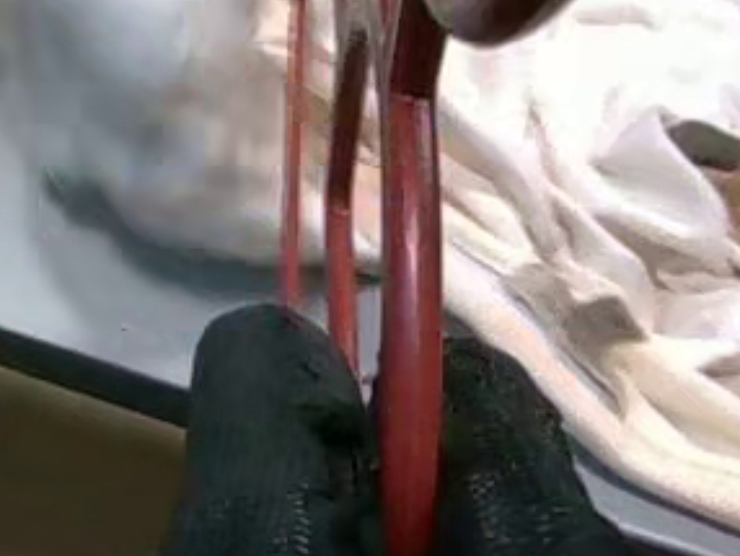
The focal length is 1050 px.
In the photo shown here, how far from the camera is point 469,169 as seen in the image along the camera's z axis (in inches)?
12.40

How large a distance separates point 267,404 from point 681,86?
0.37 meters

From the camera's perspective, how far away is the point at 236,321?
3.31 inches

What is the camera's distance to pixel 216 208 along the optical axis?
0.908 ft

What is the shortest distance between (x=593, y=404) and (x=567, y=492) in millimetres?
199

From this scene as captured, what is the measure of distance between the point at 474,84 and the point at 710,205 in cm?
8.6

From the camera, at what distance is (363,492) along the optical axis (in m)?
0.07

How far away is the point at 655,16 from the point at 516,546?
423 mm

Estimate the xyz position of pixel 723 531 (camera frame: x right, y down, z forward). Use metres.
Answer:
(0.081, 0.059, 0.249)

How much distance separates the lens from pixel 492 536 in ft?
0.21

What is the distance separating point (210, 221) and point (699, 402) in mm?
133

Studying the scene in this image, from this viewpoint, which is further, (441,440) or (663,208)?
(663,208)

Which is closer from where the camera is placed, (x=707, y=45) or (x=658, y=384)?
(x=658, y=384)

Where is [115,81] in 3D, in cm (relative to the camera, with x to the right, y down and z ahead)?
(-6.3, -4.8, 25.4)

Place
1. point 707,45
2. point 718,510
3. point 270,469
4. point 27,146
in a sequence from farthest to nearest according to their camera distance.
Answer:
point 707,45 → point 27,146 → point 718,510 → point 270,469

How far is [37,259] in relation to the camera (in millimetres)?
299

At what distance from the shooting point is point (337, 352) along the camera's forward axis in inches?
3.21

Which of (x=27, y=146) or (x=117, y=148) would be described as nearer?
(x=117, y=148)

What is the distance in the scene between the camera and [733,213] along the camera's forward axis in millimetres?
305

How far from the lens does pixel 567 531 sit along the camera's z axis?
64 mm

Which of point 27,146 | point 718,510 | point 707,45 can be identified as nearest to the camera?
point 718,510

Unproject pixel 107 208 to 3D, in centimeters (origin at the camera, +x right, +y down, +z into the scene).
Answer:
(-8.2, -2.1, 31.9)
